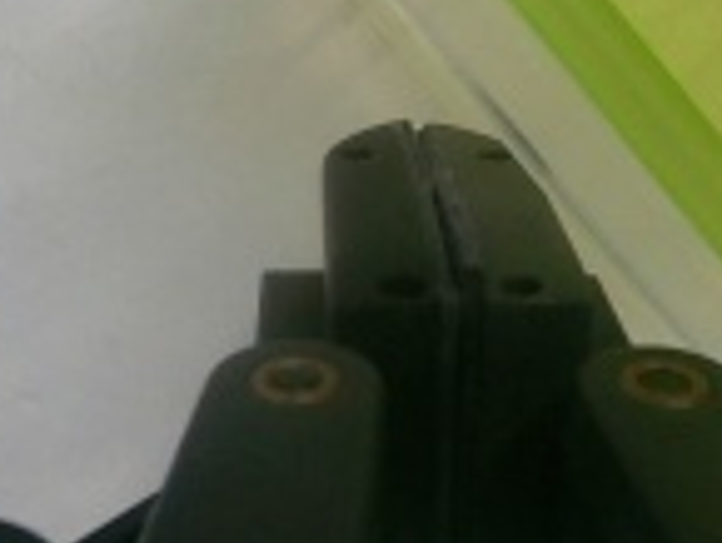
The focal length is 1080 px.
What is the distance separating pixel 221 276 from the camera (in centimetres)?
12.3

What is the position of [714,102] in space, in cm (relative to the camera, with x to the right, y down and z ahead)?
(4.3, -2.1, 13.3)

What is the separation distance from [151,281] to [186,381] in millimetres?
12

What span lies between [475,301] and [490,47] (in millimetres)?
55

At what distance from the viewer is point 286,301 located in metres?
0.089

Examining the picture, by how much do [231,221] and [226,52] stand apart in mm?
20

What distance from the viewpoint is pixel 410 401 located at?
0.079m

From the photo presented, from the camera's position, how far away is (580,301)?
78 millimetres

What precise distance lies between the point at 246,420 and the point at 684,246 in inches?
3.01

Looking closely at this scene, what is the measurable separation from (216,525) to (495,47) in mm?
80

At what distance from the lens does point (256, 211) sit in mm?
126

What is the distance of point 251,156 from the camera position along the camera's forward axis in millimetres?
126

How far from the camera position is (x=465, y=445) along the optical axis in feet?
0.262

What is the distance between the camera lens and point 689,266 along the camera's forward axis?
0.129 metres

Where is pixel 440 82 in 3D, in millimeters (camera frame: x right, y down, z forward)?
(9, -22, 124)

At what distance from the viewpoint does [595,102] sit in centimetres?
12.7

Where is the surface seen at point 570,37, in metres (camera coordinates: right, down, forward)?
(0.024, -0.027, 0.125)

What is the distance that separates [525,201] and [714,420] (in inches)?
1.14
